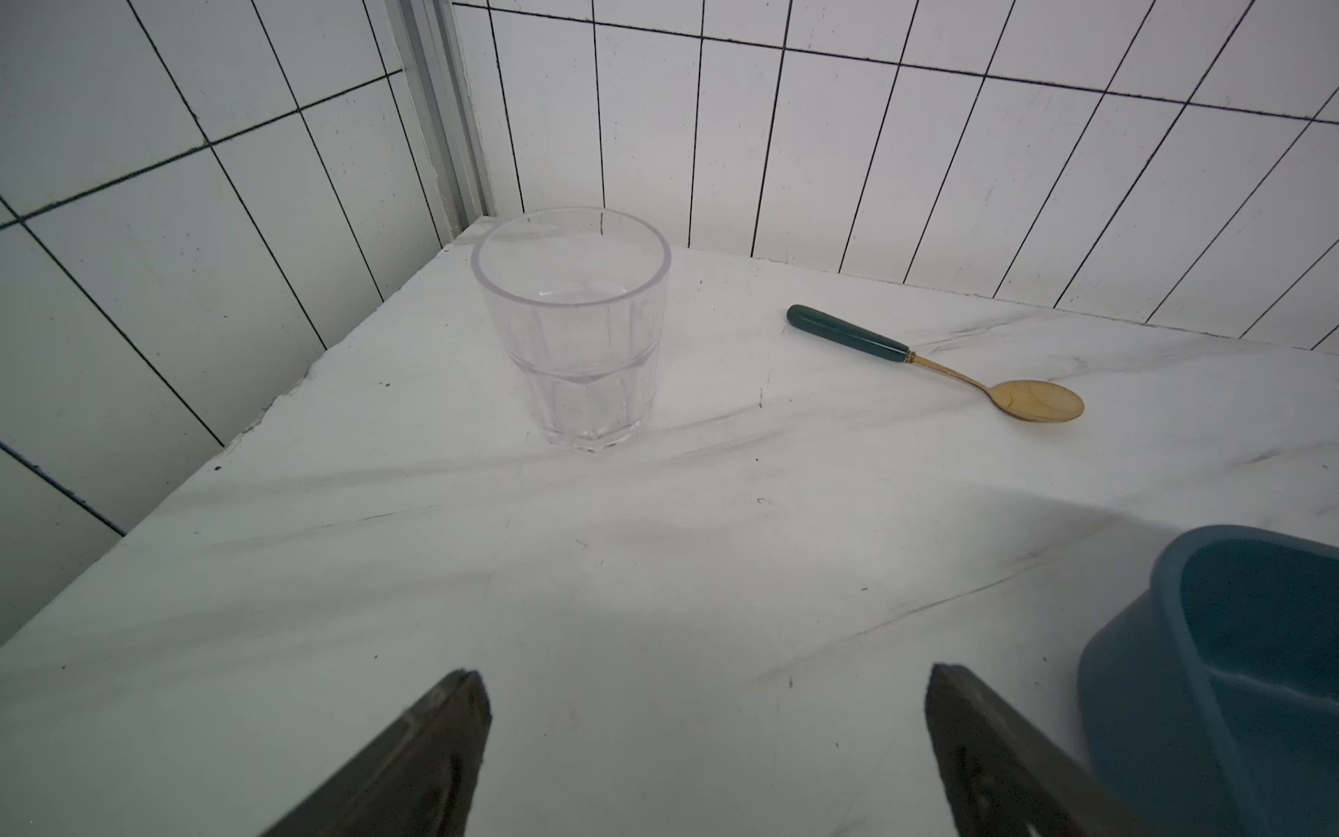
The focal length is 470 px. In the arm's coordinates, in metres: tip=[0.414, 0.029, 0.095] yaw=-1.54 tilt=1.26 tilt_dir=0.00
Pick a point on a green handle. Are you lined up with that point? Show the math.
Green handle: at (811, 321)
Where the gripper would land, going straight down: (668, 781)
Offset right in the image ≈ 0.093 m
Offset up in the image ≈ 0.246 m
Image right, in the arm's axes = (cos(yaw), sin(yaw)) = (cos(-1.54), sin(-1.54)) = (0.031, -1.000)
Image up, in the arm's axes = (-sin(yaw), cos(yaw)) = (1.000, 0.031)
Move = offset right * image right + offset up * image up = 0.093 * (0.031, -1.000) + 0.246 * (1.000, 0.031) = (0.249, -0.085) m
New position = tip + move = (0.414, 0.029) + (0.249, -0.085) = (0.663, -0.056) m
Length of the move = sqrt(0.249^2 + (-0.085)^2) = 0.263 m
Lined up (within 0.02 m)? 0.263 >= 0.02, so no
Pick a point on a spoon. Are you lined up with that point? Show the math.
Spoon: at (1029, 399)
Where the gripper would land, going straight down: (668, 781)
Offset right in the image ≈ 0.217 m
Offset up in the image ≈ 0.181 m
Image right, in the arm's axes = (cos(yaw), sin(yaw)) = (cos(-1.54), sin(-1.54)) = (0.031, -1.000)
Image up, in the arm's axes = (-sin(yaw), cos(yaw)) = (1.000, 0.031)
Move = offset right * image right + offset up * image up = 0.217 * (0.031, -1.000) + 0.181 * (1.000, 0.031) = (0.188, -0.211) m
New position = tip + move = (0.414, 0.029) + (0.188, -0.211) = (0.602, -0.182) m
Length of the move = sqrt(0.188^2 + (-0.211)^2) = 0.283 m
Lined up (within 0.02 m)? 0.283 >= 0.02, so no
